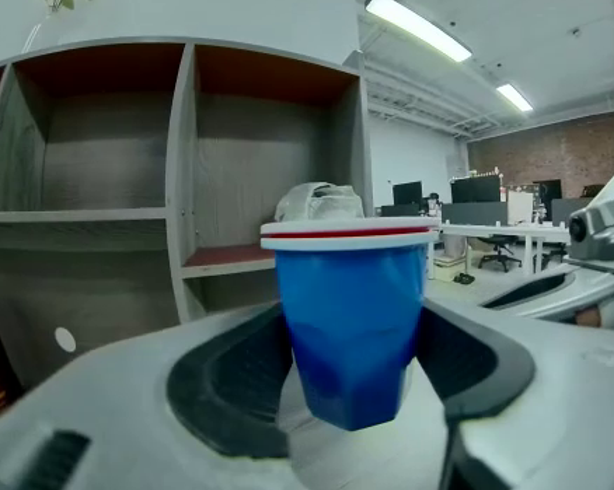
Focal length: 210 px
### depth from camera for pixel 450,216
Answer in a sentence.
The camera is 2.17 m from pixel 450,216.

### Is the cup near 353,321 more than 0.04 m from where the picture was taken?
Yes

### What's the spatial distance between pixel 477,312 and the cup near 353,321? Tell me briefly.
0.04 m

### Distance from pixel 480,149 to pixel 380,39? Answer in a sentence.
My estimate is 4.09 m.

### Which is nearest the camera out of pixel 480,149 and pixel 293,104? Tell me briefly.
Should be pixel 293,104.

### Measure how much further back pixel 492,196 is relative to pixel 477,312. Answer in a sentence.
The gap is 1.61 m.

